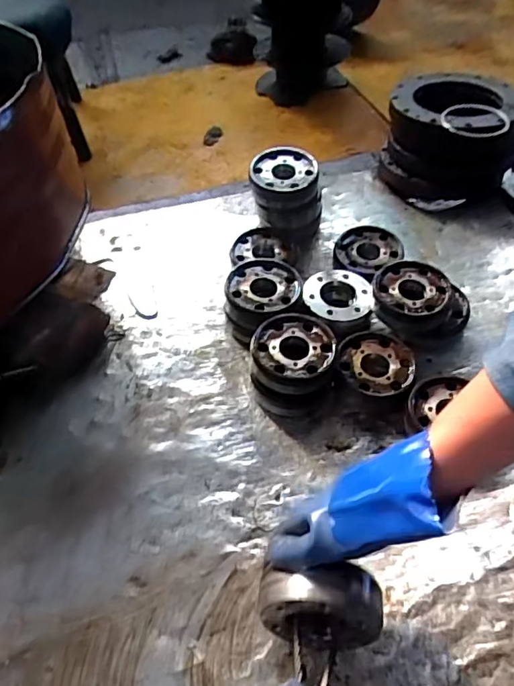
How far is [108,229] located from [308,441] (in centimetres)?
52.8

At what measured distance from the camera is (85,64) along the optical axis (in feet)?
4.013

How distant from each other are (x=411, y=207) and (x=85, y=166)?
649mm

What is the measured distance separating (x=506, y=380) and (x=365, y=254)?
1.654 ft

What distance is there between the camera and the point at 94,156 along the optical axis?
111.1 centimetres

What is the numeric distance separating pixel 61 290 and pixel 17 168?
0.148 m

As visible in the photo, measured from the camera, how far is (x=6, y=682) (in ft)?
1.790

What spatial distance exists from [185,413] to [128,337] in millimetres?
166

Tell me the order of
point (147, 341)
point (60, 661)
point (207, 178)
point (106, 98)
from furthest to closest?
point (106, 98) > point (207, 178) > point (147, 341) > point (60, 661)

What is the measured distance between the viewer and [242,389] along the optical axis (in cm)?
77.2

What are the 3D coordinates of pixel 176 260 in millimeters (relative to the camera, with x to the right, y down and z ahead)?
(-138, -142, 903)

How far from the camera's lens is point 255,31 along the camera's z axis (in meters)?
1.013

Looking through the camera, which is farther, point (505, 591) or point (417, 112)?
point (417, 112)

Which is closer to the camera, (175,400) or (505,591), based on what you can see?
(505,591)

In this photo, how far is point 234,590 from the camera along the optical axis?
0.603m

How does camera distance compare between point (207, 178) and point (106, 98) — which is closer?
point (207, 178)

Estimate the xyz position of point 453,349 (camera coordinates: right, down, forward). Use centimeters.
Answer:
(30.3, 1.0, 81.2)

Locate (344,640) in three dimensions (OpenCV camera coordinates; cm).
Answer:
(8.9, 30.3, 53.5)

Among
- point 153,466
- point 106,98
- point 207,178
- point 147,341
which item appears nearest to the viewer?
point 153,466

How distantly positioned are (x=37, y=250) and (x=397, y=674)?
0.630 m

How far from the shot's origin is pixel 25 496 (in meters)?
0.666

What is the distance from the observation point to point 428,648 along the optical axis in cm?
56.5

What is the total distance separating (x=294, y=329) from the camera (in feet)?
2.449
